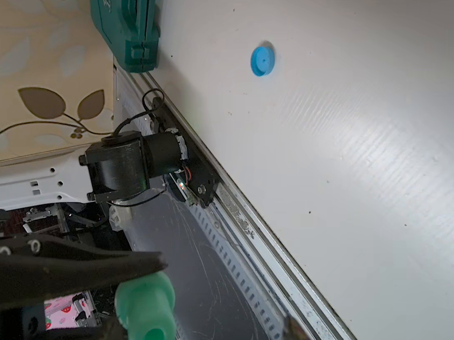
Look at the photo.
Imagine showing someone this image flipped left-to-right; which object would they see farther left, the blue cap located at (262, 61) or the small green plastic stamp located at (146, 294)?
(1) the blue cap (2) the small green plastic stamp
1
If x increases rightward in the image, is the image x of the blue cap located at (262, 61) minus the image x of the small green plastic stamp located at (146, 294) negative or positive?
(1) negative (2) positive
2
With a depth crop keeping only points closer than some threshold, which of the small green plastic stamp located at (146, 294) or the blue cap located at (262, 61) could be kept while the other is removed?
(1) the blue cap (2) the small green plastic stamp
2
